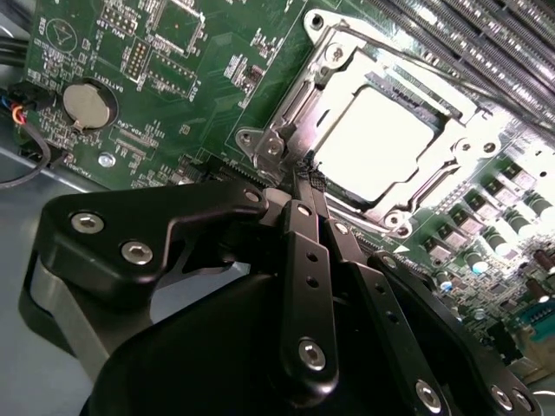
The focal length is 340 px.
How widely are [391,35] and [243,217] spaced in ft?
0.30

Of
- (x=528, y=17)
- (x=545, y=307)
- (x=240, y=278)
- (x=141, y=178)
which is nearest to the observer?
(x=240, y=278)

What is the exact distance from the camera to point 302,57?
0.451ft

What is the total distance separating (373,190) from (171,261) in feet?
0.33

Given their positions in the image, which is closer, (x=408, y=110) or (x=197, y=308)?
(x=197, y=308)

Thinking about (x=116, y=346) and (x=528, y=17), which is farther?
(x=528, y=17)

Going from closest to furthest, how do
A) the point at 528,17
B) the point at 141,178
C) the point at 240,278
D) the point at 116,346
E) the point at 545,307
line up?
the point at 116,346 < the point at 240,278 < the point at 528,17 < the point at 141,178 < the point at 545,307

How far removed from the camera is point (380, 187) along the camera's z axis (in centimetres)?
15.9

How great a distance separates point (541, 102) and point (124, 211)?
0.16 metres

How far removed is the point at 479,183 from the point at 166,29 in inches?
6.09

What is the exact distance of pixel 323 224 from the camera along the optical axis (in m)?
0.13

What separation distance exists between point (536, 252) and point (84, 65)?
0.786 ft

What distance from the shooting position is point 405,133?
0.473 ft

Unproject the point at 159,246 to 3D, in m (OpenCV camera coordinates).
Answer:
(-0.026, 0.009, 0.075)

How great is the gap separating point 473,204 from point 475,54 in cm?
7.1

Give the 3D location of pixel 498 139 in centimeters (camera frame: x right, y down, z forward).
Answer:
(9.8, -3.0, 15.0)

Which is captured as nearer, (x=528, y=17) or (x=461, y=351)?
(x=461, y=351)

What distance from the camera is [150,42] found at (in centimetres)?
13.7

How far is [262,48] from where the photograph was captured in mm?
136

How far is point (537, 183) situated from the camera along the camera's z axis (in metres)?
0.16

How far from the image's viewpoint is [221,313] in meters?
0.07

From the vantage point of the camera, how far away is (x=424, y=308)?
10.0cm

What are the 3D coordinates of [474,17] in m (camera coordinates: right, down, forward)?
(0.073, -0.069, 0.124)
